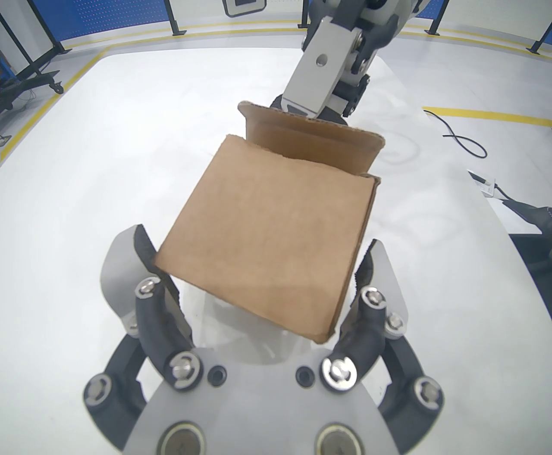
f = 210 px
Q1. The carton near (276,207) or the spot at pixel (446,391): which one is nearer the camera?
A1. the carton near (276,207)

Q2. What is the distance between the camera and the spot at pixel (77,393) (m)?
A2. 0.123 metres

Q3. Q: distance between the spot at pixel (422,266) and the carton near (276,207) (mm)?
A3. 155 millimetres

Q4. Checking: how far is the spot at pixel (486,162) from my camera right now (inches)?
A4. 41.6 inches

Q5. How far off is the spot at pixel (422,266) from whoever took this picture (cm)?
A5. 17.3 centimetres

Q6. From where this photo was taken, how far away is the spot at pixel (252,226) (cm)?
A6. 9.8 centimetres

